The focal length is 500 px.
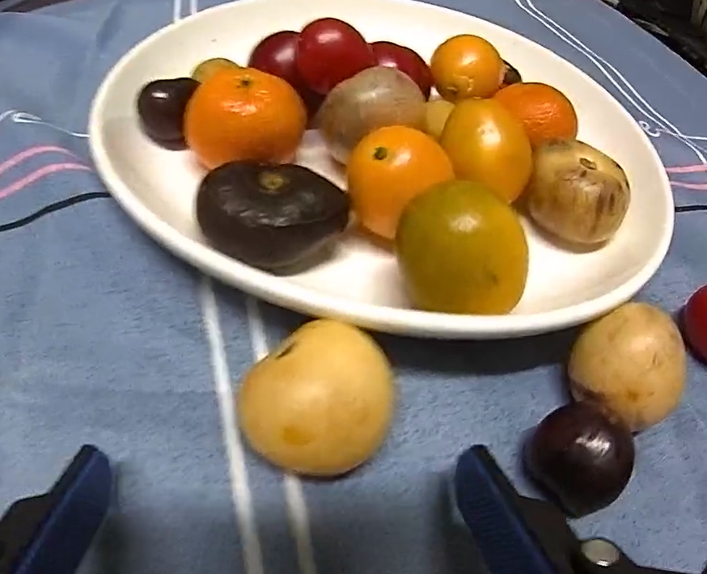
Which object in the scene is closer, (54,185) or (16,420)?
(16,420)

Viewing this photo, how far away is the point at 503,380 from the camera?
0.492ft

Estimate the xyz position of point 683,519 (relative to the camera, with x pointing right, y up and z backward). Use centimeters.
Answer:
(11.3, -7.3, -12.5)

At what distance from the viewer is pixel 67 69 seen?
248mm

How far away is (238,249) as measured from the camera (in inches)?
5.68

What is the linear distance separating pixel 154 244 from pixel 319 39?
0.10 metres

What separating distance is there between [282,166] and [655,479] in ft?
0.53

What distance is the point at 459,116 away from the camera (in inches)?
6.80

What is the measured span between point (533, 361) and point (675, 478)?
6.8 cm

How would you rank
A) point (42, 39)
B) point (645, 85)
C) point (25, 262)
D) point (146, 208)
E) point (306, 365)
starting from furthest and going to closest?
point (645, 85) → point (42, 39) → point (25, 262) → point (146, 208) → point (306, 365)

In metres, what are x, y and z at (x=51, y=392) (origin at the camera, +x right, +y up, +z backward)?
(-0.089, -0.031, -0.125)

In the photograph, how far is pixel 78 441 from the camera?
0.12 m

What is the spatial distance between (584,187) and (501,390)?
8.1 cm

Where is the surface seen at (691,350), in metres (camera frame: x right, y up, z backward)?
(0.143, -0.024, -0.172)

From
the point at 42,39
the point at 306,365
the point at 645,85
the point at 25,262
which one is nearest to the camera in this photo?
the point at 306,365

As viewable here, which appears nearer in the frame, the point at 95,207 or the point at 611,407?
the point at 611,407

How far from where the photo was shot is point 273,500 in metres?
0.12

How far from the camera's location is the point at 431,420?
13.9 cm

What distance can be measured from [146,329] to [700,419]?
0.660 ft

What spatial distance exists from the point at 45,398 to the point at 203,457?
53mm

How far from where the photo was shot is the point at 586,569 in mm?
69

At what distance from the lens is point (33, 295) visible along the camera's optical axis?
0.15 m
